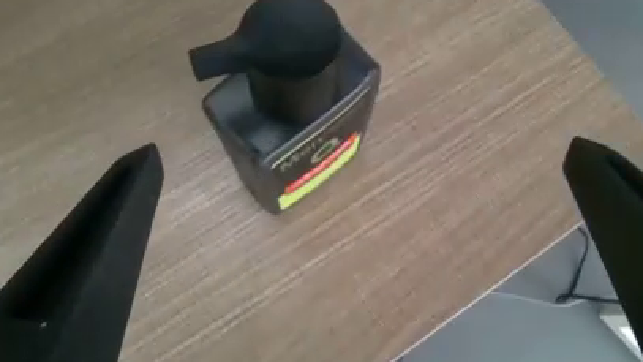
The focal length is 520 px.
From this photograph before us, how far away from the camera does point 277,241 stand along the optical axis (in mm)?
275

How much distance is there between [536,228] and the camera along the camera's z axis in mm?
283

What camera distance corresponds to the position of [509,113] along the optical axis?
299mm

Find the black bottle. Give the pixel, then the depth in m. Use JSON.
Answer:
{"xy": [289, 90], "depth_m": 0.160}

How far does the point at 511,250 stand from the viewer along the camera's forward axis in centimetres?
27.9

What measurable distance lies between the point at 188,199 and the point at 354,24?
0.463 feet

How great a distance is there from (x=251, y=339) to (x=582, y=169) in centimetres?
19.4

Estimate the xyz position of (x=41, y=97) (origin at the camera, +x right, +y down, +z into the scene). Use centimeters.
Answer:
(-16.0, -4.8, 28.7)

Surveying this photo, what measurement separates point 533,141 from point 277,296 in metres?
0.170

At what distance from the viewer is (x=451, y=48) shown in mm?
305

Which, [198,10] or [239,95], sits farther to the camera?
[198,10]

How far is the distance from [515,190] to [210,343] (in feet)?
0.610

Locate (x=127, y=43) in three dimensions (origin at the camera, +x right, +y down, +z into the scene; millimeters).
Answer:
(-115, -81, 298)

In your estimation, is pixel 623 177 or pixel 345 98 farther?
pixel 345 98

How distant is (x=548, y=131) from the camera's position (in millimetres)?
297

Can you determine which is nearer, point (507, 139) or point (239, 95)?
point (239, 95)

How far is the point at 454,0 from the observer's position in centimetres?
31.2

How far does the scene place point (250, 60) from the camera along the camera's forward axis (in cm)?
15.3
